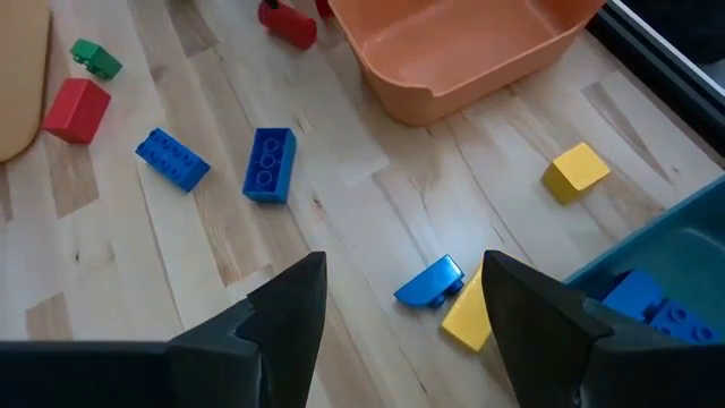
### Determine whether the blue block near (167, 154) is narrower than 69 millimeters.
yes

